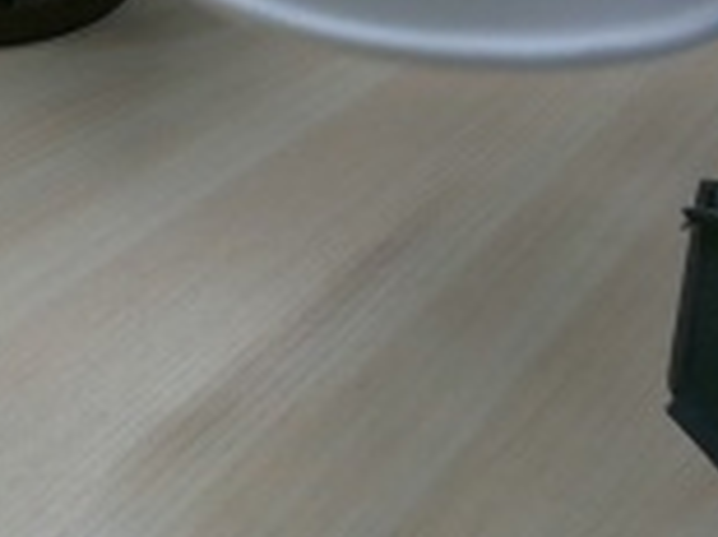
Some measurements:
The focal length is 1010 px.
**Is it the case that the surface at column 6, row 159 lies farther from the camera than the surface at column 164, row 516? (yes/no)**
Yes.

**Looking at this photo, would you say the surface at column 2, row 530 is nearer to the camera than the surface at column 261, row 252? (yes/no)**
Yes.

**depth from camera for the surface at column 331, row 261
Roughly is fine. Spell it out.**
Nine inches.

**Depth estimate for the surface at column 609, row 340, please. Roughly is fine. Spell it out.**
Nine inches.

